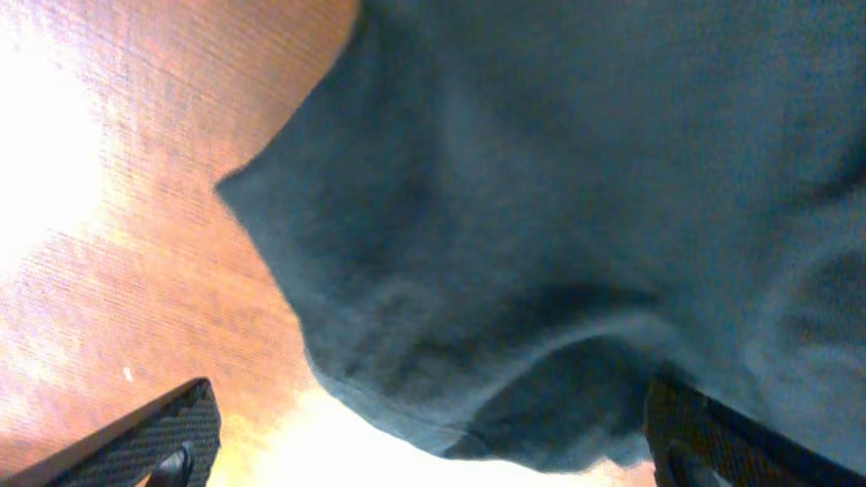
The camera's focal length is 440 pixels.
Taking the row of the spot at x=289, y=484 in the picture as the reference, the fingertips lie above it.
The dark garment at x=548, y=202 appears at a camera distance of 5.4 inches.
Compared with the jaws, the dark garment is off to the right.
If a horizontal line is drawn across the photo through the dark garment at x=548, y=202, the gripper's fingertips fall below it.
